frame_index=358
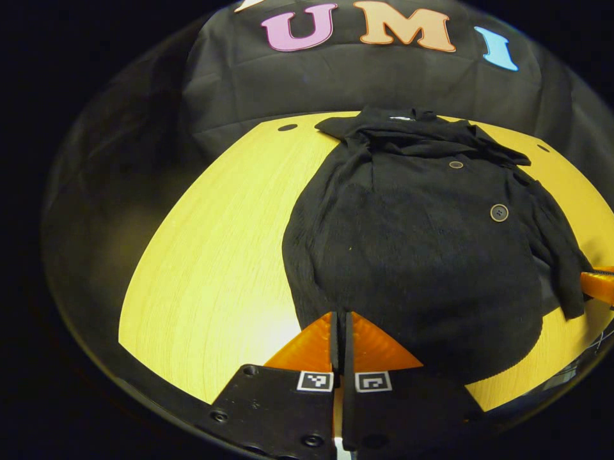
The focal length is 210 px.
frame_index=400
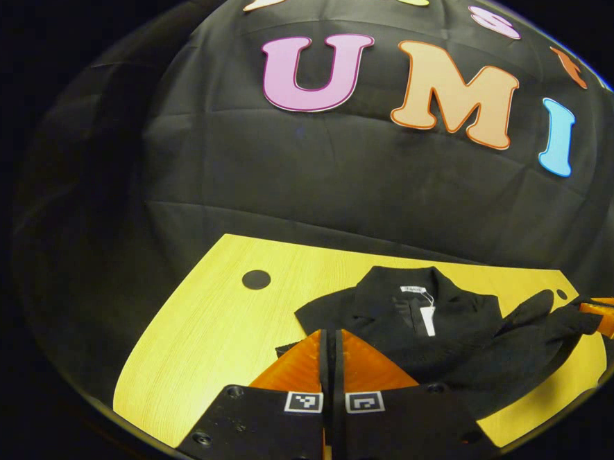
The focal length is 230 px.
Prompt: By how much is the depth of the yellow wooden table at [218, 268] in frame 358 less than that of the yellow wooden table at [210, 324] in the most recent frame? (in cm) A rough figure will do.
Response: 8

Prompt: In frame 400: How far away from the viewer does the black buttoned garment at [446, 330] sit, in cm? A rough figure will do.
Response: 25

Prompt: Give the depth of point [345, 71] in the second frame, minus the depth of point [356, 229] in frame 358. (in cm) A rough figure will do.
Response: 22

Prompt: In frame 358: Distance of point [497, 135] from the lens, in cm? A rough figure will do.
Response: 30

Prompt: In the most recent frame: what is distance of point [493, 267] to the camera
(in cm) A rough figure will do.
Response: 39

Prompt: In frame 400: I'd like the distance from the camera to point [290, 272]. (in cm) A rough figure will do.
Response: 38

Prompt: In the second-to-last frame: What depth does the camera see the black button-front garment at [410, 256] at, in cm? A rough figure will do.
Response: 14

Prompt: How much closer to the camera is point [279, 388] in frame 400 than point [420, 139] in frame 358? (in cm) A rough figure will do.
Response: 15

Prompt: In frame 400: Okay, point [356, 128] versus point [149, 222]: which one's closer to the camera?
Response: point [356, 128]

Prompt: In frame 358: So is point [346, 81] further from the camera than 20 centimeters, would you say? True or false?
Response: true

